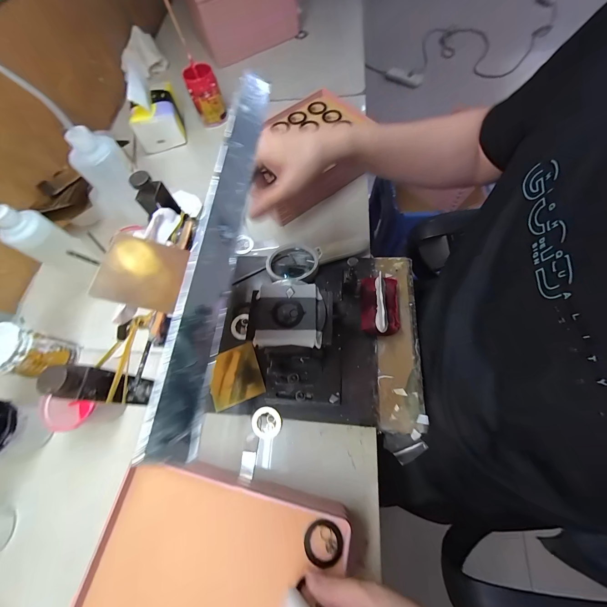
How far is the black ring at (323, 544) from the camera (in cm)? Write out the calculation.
Endpoints: (323, 519), (323, 569)
Real size: about 4.9 cm
Size in pixels = 569 - 519 = 50 px
Focal length: about 270 px
Depth = focal length * real size / size in pixels = 270 * 4.9 / 50 = 26.5 cm
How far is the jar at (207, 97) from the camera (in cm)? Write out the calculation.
Endpoints: (192, 61), (219, 124)
Real size: about 14.8 cm
Size in pixels = sqrt((219 - 192)^2 + (124 - 61)^2) = 69 px
Depth = focal length * real size / size in pixels = 270 * 14.8 / 69 = 57.9 cm
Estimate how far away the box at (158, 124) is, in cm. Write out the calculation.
Endpoints: (150, 90), (174, 148)
Real size: about 13.2 cm
Size in pixels = sqrt((174 - 150)^2 + (148 - 90)^2) = 63 px
Depth = focal length * real size / size in pixels = 270 * 13.2 / 63 = 56.6 cm
